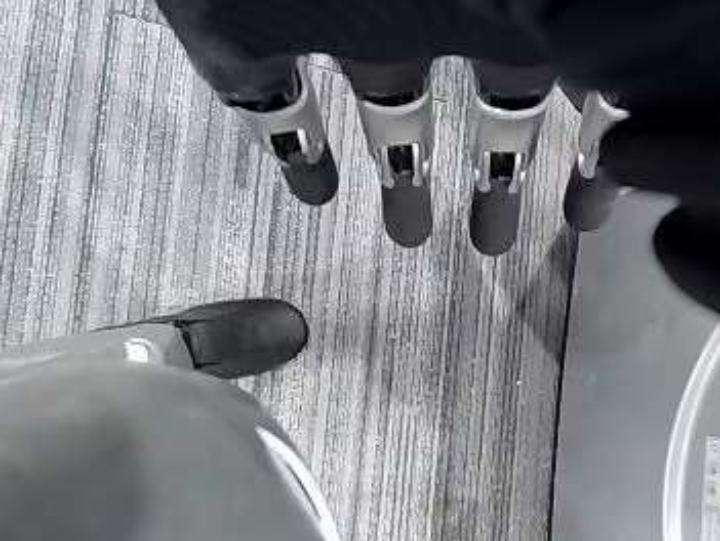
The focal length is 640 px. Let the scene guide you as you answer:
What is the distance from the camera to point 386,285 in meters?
0.625

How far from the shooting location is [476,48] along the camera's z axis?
8.7 cm

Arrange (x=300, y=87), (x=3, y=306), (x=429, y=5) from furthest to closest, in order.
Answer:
(x=3, y=306) → (x=300, y=87) → (x=429, y=5)

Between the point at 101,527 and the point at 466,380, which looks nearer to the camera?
the point at 101,527

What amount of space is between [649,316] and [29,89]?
0.548 metres

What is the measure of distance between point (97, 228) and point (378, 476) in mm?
332

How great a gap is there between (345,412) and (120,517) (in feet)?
1.391

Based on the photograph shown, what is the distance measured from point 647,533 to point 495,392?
0.218 m

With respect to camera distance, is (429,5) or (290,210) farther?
(290,210)

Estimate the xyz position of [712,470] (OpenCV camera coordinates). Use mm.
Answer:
(250, 143, 412)

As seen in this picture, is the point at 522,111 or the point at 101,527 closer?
the point at 522,111

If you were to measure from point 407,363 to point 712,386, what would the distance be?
28.8 centimetres

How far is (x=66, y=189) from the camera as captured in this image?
58.8cm

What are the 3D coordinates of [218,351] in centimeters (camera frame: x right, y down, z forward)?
(-11.1, 6.7, 52.9)

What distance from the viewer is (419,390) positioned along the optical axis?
622 millimetres

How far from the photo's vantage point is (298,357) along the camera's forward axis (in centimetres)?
60.3

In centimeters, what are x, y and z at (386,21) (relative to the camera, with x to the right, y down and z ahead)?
(0.4, -3.2, 8.5)

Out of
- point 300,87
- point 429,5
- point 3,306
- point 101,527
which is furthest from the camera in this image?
point 3,306

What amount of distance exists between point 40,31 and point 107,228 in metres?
0.169

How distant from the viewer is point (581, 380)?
0.589m

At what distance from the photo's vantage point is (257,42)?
0.098 m

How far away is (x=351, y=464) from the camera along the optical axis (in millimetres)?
603

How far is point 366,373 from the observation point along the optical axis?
613 millimetres
